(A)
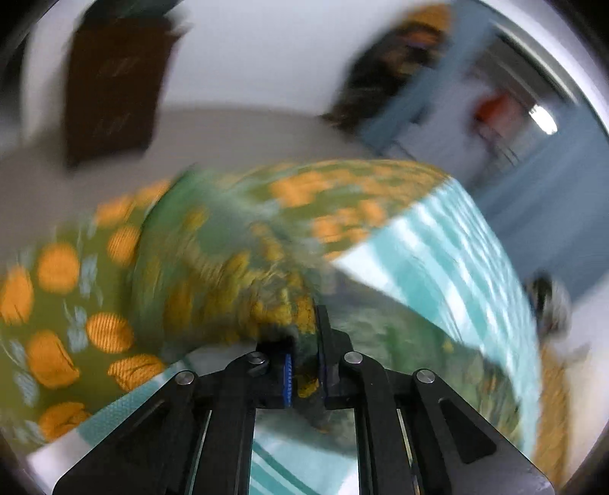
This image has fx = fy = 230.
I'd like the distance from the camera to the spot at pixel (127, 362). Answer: 114 mm.
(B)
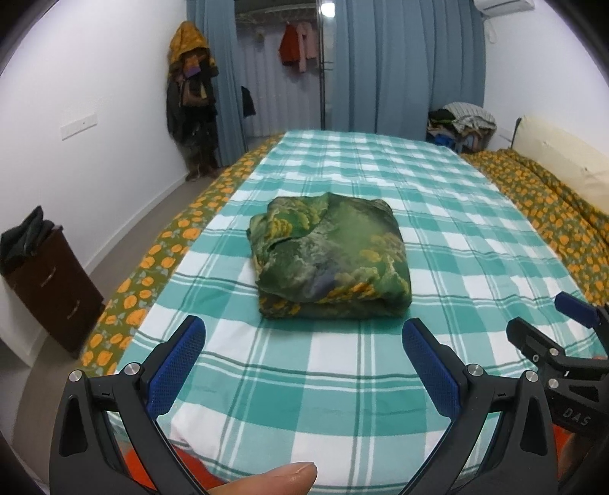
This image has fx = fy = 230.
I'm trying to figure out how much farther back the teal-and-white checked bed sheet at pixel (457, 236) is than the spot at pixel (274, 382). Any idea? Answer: 235 mm.
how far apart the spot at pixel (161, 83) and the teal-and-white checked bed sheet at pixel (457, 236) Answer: 2600 mm.
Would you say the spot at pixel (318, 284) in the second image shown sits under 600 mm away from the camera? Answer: Yes.
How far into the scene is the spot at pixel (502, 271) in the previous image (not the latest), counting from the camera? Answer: 921 mm.
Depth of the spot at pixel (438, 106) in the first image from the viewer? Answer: 2570 mm.
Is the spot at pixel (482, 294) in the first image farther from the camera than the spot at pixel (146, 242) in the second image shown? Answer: No.
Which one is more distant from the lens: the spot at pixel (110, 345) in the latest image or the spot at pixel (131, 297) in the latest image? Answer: The spot at pixel (131, 297) in the latest image.
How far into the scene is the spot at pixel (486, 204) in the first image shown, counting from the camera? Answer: 1709 mm.
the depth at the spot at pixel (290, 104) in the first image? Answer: 1759 mm.
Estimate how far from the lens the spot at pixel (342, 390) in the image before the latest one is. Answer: 67 mm.
